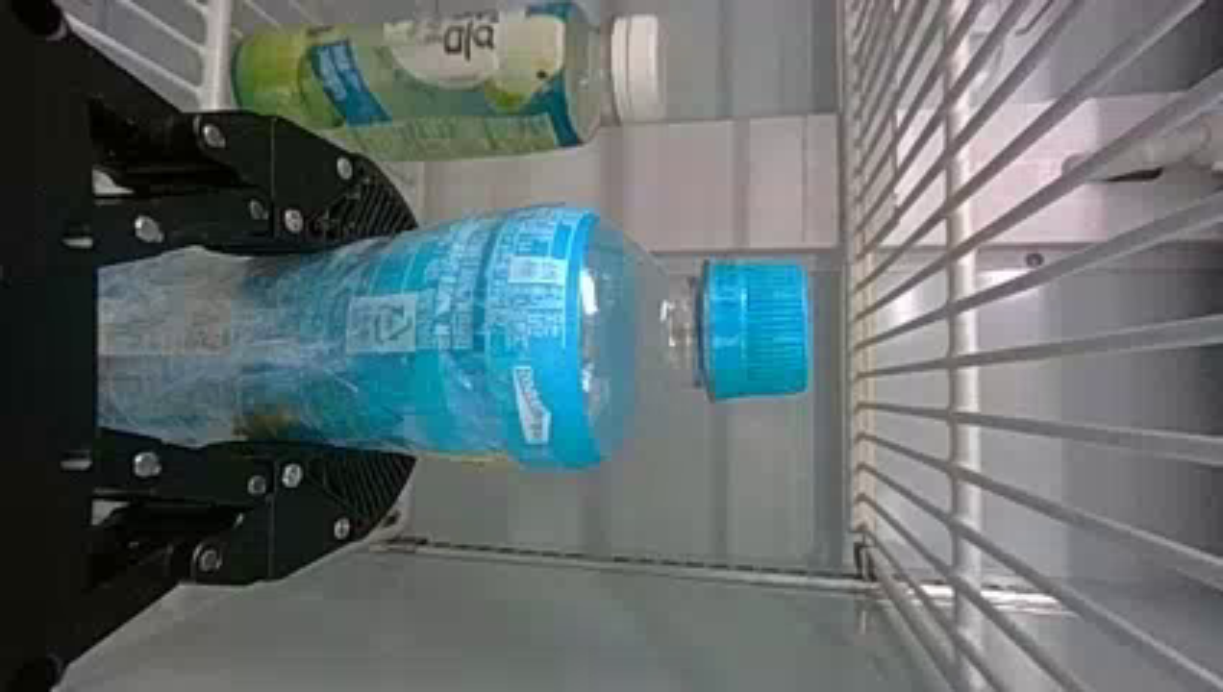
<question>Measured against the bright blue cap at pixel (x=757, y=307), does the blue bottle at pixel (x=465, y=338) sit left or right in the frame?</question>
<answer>Left.</answer>
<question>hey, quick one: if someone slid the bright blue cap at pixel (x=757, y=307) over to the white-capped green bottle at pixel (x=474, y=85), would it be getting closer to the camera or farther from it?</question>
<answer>Farther.</answer>
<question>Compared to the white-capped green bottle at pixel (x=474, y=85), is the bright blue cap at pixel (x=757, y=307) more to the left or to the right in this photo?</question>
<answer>Right.</answer>
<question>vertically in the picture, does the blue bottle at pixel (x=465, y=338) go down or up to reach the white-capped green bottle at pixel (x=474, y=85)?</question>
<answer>Up.</answer>
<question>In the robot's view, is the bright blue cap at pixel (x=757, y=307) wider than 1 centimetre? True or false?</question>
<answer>True.</answer>
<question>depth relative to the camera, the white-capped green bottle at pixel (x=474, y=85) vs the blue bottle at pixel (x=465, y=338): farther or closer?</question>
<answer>Farther.</answer>
